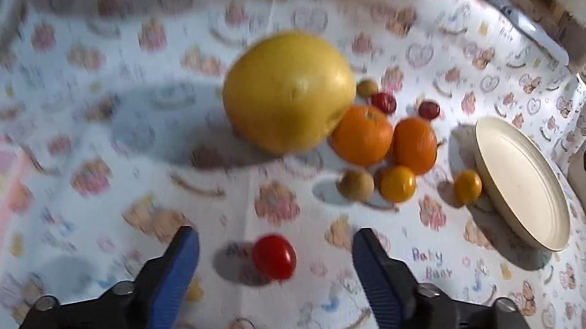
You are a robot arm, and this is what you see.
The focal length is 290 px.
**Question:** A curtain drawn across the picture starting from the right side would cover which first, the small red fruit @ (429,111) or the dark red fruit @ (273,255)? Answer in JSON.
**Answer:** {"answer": "the small red fruit"}

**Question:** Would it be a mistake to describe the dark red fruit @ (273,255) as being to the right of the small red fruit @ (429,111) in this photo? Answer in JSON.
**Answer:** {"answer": "yes"}

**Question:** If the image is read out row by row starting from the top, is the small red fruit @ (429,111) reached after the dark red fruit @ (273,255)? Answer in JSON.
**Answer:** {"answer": "no"}

